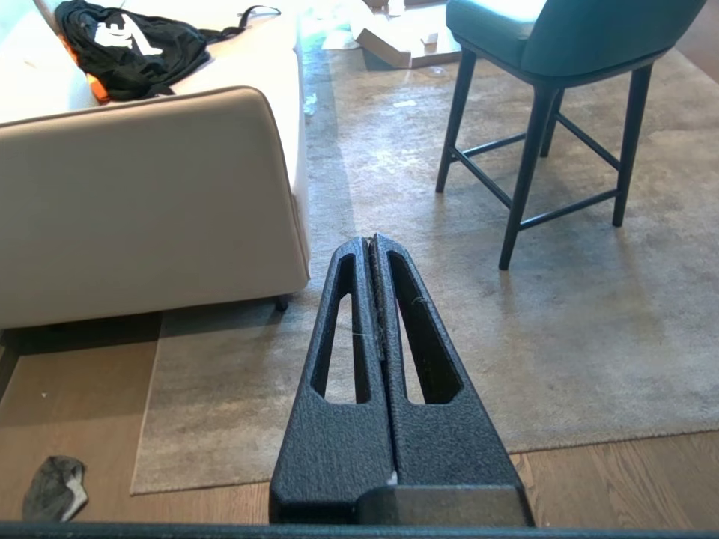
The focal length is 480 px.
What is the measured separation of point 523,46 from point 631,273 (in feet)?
2.258

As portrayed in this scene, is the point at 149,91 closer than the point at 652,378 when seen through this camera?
No

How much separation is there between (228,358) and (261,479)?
326 millimetres

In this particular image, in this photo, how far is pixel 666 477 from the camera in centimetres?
100.1

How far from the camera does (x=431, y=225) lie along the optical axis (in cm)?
148.8

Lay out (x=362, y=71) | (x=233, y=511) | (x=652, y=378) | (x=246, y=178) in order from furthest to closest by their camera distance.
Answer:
(x=362, y=71), (x=652, y=378), (x=233, y=511), (x=246, y=178)

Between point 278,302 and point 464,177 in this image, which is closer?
point 278,302

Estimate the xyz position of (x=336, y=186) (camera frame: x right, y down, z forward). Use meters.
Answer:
(-0.082, -0.281, 1.638)

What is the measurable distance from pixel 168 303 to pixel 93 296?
6.61 inches

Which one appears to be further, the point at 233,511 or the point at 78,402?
the point at 78,402

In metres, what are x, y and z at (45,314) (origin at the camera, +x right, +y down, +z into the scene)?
(-0.767, 0.109, 1.125)

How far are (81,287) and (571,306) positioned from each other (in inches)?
47.16

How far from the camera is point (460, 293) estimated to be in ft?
4.314

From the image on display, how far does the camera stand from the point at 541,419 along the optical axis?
107.7cm

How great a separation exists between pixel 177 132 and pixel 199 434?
683mm

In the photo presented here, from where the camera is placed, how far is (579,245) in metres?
1.397

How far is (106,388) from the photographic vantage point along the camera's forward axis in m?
1.194

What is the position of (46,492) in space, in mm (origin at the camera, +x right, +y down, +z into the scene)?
(-687, 488, 1006)

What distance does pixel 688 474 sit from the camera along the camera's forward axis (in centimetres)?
100.5

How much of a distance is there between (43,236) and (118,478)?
22.02 inches

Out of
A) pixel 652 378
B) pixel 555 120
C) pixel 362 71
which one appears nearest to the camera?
pixel 652 378

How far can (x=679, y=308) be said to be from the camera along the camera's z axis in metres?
1.245

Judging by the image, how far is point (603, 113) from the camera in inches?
70.93
